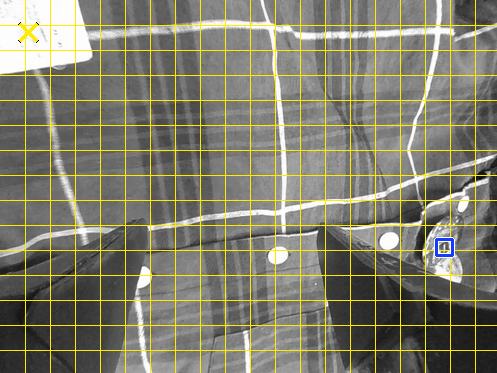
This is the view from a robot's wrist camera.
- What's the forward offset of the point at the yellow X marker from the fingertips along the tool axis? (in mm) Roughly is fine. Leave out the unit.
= 78
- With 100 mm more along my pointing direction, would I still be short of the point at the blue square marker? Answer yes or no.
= No.
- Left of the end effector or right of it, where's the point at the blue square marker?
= right
